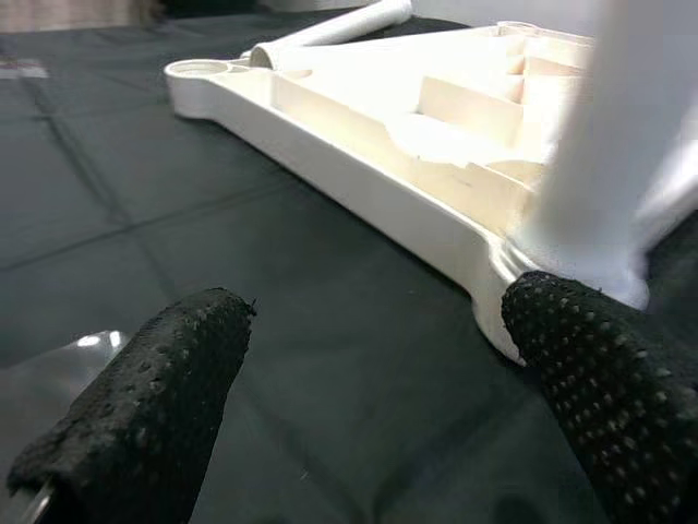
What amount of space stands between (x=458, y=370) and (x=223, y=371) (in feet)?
0.380

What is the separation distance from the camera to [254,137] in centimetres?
32.1

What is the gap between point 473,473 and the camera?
14.2cm

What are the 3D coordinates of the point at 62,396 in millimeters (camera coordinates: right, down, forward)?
(-103, 48, 158)

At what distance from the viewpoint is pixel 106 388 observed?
61 millimetres

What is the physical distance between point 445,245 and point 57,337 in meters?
0.172

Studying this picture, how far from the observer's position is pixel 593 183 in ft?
0.459

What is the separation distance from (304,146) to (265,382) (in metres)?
0.161

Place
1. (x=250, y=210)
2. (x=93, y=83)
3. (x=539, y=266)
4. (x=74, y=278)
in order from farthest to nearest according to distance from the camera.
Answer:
1. (x=93, y=83)
2. (x=250, y=210)
3. (x=74, y=278)
4. (x=539, y=266)

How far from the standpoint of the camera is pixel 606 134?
130 mm

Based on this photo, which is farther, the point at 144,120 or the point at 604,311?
the point at 144,120

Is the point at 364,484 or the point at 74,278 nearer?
the point at 364,484

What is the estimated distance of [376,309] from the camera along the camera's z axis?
0.200 meters

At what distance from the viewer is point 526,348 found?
9.2cm

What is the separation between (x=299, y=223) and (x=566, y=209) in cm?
14.4

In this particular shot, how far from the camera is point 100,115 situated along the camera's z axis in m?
0.361

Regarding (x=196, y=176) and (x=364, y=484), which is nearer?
(x=364, y=484)

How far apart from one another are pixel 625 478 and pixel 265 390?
0.124 m

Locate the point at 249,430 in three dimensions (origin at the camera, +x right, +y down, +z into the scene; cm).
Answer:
(-3.5, 5.8, 15.1)

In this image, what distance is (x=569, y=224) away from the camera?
15.4 cm

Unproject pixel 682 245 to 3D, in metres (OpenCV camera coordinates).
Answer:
(0.184, -0.009, 0.247)

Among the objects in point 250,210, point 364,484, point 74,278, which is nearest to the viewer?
point 364,484

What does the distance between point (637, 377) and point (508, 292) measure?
4.1 centimetres
